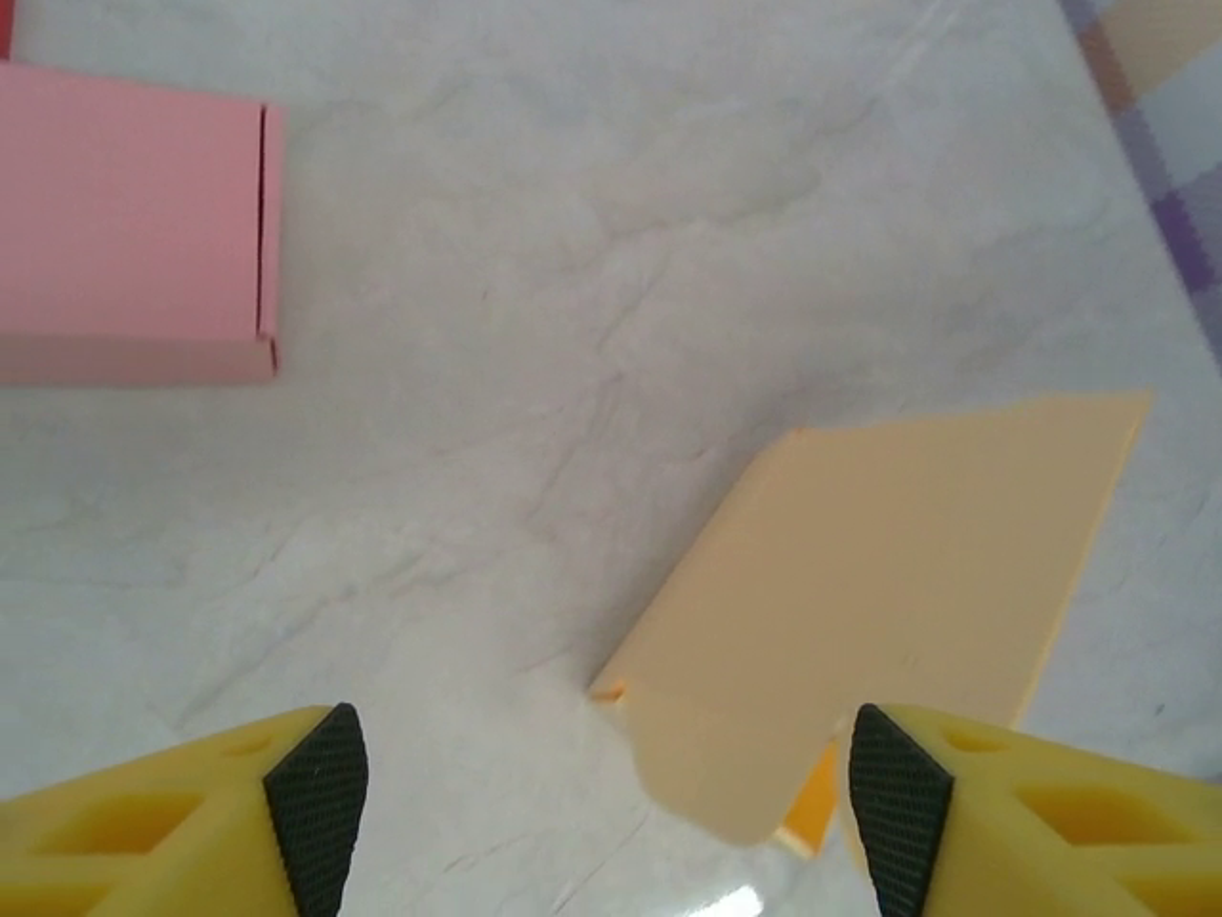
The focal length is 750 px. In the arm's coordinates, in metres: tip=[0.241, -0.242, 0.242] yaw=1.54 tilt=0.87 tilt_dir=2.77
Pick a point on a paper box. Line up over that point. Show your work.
Paper box: at (888, 564)
Spot straight below the gripper: (389, 737)
Gap right in the picture ≈ 0.140 m
Gap up in the picture ≈ 0.052 m
Picture right, in the arm's axes = (cos(yaw), sin(yaw)) = (cos(1.54), sin(1.54)) = (0.031, 1.000)
Picture up, in the arm's axes = (-sin(yaw), cos(yaw)) = (-1.000, 0.031)
Move = gap right × picture right + gap up × picture up = 0.140 × (0.031, 1.000) + 0.052 × (-1.000, 0.031) = (-0.048, 0.142) m
Goal = tip + move = (0.241, -0.242) + (-0.048, 0.142) = (0.193, -0.100) m
Length of the move = √((-0.048)² + 0.142²) = 0.150 m
Already lined up (within 0.02 m)? 0.150 ≥ 0.02, so no
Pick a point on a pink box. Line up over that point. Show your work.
Pink box: at (138, 190)
Spot straight below the gripper: (389, 737)
Gap right in the picture ≈ -0.112 m
Gap up in the picture ≈ 0.187 m
Picture right, in the arm's axes = (cos(yaw), sin(yaw)) = (cos(1.54), sin(1.54)) = (0.031, 1.000)
Picture up, in the arm's axes = (-sin(yaw), cos(yaw)) = (-1.000, 0.031)
Move = gap right × picture right + gap up × picture up = -0.112 × (0.031, 1.000) + 0.187 × (-1.000, 0.031) = (-0.190, -0.106) m
Goal = tip + move = (0.241, -0.242) + (-0.190, -0.106) = (0.051, -0.348) m
Length of the move = √((-0.190)² + (-0.106)²) = 0.218 m
Already lined up (within 0.02 m)? 0.218 ≥ 0.02, so no
